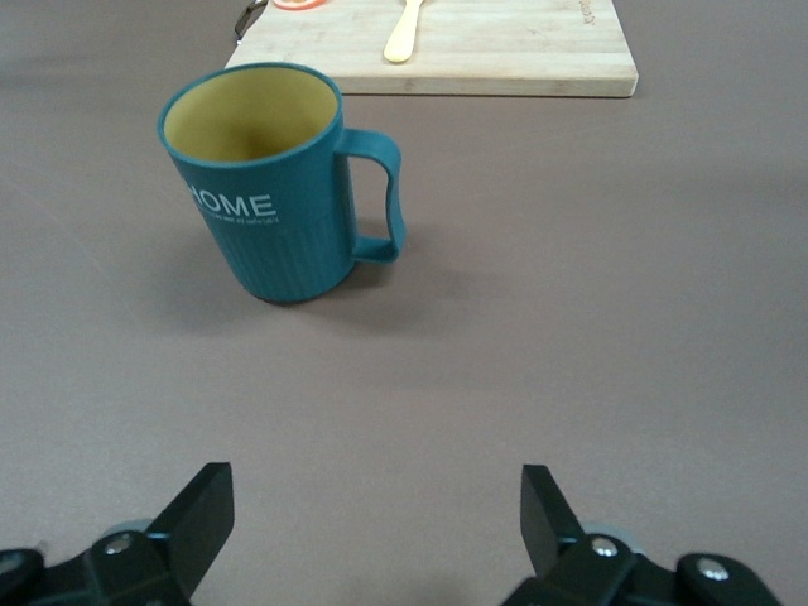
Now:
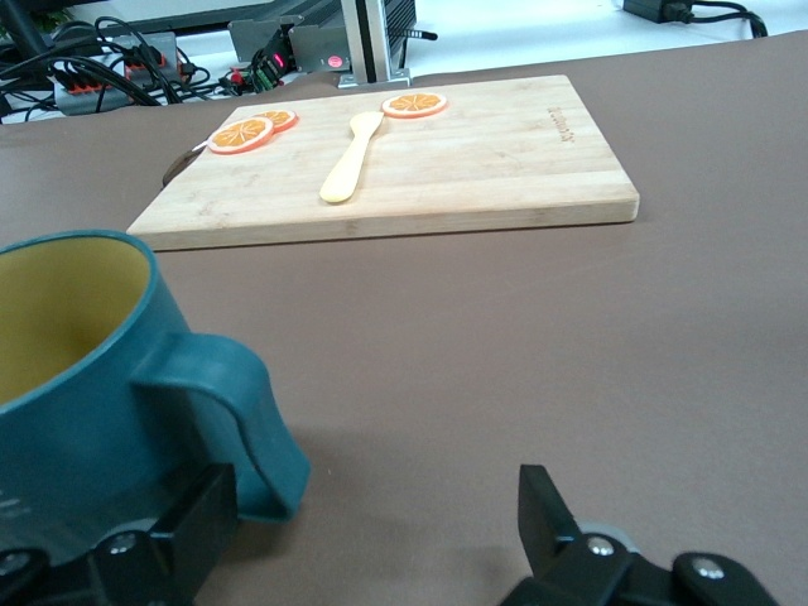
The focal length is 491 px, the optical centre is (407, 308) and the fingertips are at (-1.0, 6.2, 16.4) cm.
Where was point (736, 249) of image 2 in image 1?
[703, 123]
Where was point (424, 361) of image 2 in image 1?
[468, 185]
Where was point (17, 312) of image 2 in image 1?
[224, 116]
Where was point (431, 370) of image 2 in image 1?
[472, 190]
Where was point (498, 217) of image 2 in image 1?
[526, 85]
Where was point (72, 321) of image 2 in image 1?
[252, 127]
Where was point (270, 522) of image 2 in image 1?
[378, 263]
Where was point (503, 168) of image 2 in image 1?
[533, 44]
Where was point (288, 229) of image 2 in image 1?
[358, 82]
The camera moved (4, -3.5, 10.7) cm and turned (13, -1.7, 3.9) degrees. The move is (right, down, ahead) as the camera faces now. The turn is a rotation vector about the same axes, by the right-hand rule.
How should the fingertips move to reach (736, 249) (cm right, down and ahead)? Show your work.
In image 1: (703, 123)
Lens distortion: small
Without the rotation = (703, 123) rotated by (-13, 1.7, -3.9) degrees = (695, 221)
Disparity in x = 695 - 736 = -41 px
Pixels from centre = 695 - 407 = 288 px
Depth = (focal length * move right - pixels from centre * move ahead) / disparity = (491 * 4 - 288 * 10.7) / (-41) = (1964 - 3081.6) / (-41) = -1117.6 / (-41) = 27.3 cm
Right of the camera: about 18.5 cm
Down from the camera: about -3.3 cm
From the fingertips = (right, down, depth) - fingertips = (18.5, -3.3, 27.3) - (-1.0, 6.2, 16.4) = (19.5, -9.5, 10.9) cm
If I closed now, would that point be between the fingertips? no
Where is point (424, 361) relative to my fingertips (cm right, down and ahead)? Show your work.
In image 1: (468, 185)
Lens distortion: small
Without the rotation = (468, 185) rotated by (-13, 1.7, -3.9) degrees = (476, 294)
Disparity in y = 294 - 361 = -67 px
Pixels from centre = 294 - 308 = -14 px
Depth = (focal length * move down - pixels from centre * move ahead) / disparity = (491 * (-3.5) - (-14) * 10.7) / (-67) = (-1718.5 - (-149.8)) / (-67) = -1568.7 / (-67) = 23.4 cm
Right of the camera = (x - centre x) * depth / focal length = (424 - 407) * 23.4 / 491 = 0.8 cm
Down from the camera = (y - centre y) * depth / focal length = (361 - 308) * 23.4 / 491 = 2.5 cm
From the fingertips = (right, down, depth) - fingertips = (0.8, 2.5, 23.4) - (-1.0, 6.2, 16.4) = (1.8, -3.7, 7.0) cm
If I closed now, would that point be between the fingertips? no
